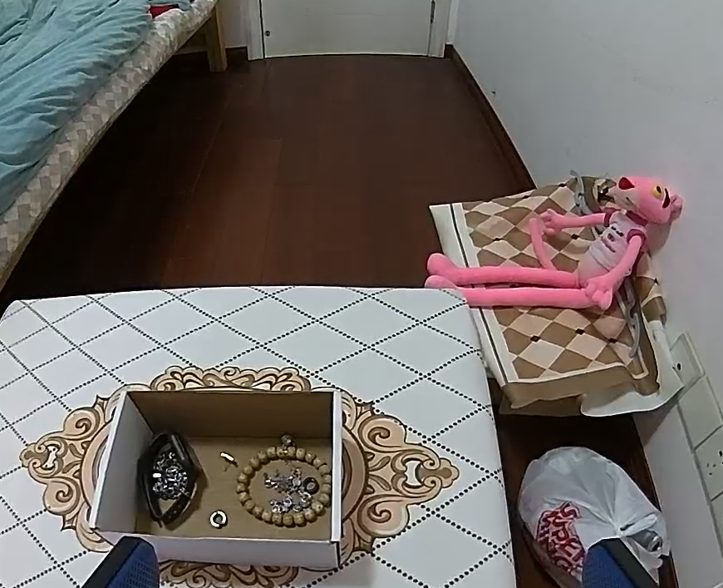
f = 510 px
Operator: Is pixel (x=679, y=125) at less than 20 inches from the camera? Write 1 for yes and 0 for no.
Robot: 0
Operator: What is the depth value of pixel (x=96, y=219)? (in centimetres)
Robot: 141.1 centimetres
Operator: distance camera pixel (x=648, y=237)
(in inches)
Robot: 31.8 inches
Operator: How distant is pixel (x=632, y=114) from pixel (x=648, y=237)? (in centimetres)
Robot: 25.2 centimetres
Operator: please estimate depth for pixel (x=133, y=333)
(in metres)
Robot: 0.517 metres
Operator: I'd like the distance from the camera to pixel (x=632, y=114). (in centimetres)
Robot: 85.0 centimetres
